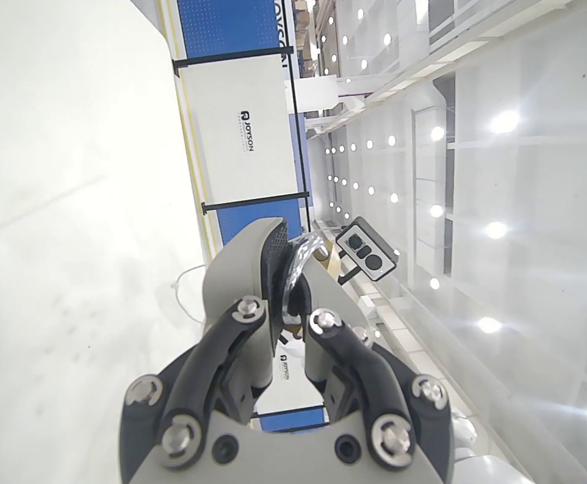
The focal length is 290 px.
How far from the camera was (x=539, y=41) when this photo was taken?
15.433 ft

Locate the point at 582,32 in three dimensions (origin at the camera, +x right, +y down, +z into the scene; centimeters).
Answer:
(452.2, -328.3, 412.6)

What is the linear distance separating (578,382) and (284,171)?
6.451 metres

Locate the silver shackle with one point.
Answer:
(304, 260)

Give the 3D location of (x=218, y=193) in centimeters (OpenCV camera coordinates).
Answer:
(-80.4, -51.9, 314.7)

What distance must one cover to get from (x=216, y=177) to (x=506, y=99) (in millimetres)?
5782

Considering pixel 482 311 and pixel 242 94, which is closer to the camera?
pixel 242 94

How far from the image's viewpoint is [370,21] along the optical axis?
7.474 m

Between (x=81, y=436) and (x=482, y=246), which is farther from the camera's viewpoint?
(x=482, y=246)

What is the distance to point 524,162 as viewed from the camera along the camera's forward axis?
5.319m

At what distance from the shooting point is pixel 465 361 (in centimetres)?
700.4

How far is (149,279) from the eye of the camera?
40.7cm

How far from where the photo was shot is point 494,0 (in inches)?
188.09

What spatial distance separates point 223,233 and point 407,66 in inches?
248.54

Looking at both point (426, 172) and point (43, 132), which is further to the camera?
point (426, 172)

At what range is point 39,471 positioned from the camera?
18.9 centimetres

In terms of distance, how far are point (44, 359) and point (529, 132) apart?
701.4 cm

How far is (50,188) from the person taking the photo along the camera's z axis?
9.30 inches
